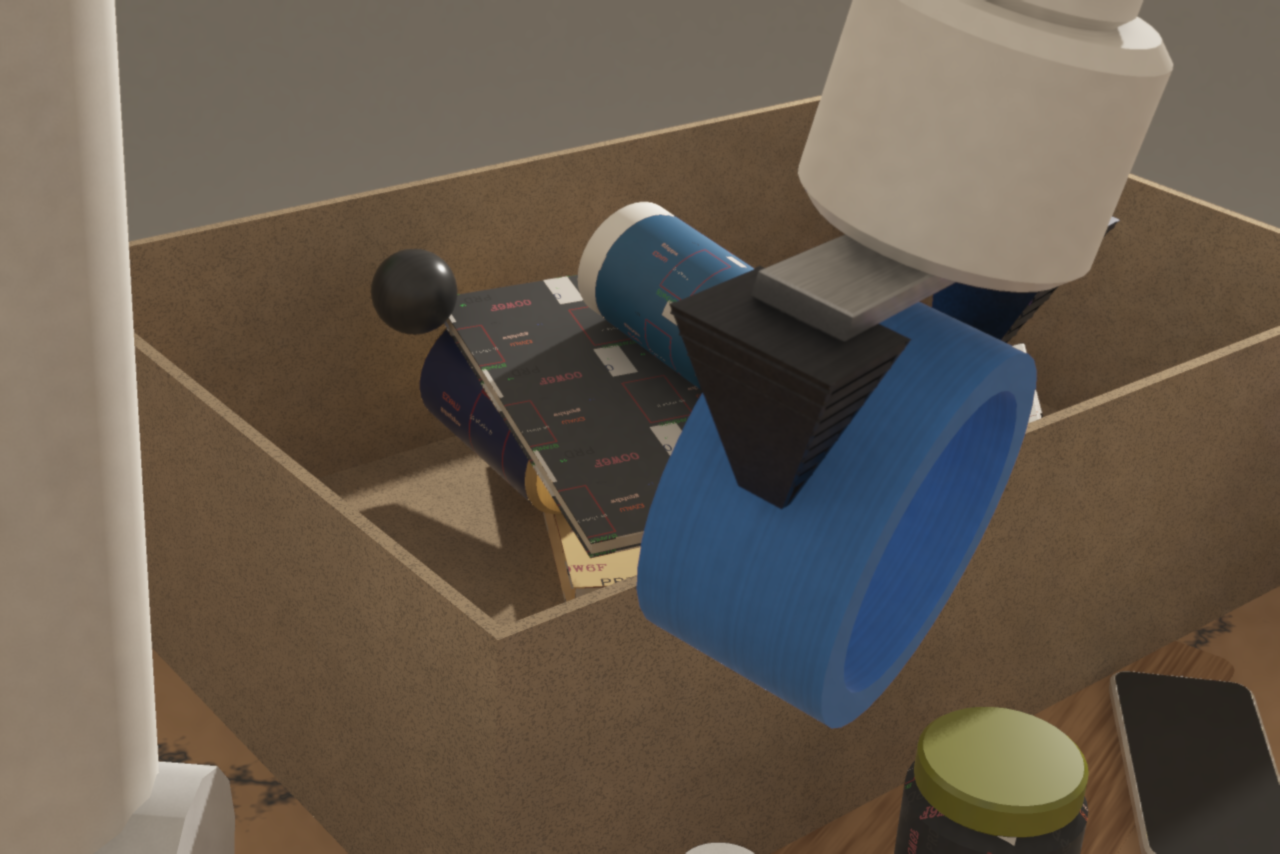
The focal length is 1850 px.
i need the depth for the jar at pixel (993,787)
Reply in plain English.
Approximately 69 centimetres.
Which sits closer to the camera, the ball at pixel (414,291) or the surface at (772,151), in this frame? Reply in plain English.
The ball at pixel (414,291), it seems.
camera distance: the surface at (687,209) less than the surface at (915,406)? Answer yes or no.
No
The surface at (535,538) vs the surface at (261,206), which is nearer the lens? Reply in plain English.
That would be the surface at (535,538).
